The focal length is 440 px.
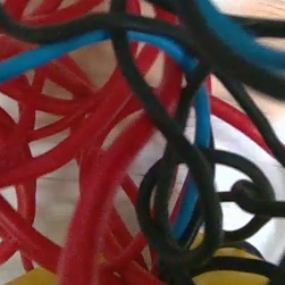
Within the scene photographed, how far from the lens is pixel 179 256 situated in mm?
79

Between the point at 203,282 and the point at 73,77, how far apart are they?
44 millimetres

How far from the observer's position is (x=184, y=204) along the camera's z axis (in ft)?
0.283

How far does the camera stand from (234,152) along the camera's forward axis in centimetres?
10.2

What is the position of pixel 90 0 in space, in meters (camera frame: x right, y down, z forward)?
(-0.011, -0.029, 0.087)

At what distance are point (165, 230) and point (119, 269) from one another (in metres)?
0.011

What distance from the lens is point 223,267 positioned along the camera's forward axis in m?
0.078

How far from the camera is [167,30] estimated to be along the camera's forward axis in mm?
70

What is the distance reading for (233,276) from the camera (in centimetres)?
7.5

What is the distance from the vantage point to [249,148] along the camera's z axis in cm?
10.2

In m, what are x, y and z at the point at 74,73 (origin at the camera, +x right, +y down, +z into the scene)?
(-0.014, -0.014, 0.088)

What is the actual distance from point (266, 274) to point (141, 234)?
23 mm

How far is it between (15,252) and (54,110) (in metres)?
0.031

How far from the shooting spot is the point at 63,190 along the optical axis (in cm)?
9.9

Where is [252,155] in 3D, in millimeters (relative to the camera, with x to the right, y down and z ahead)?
(25, 3, 103)

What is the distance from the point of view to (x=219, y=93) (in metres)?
0.099

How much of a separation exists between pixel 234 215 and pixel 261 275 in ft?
0.095
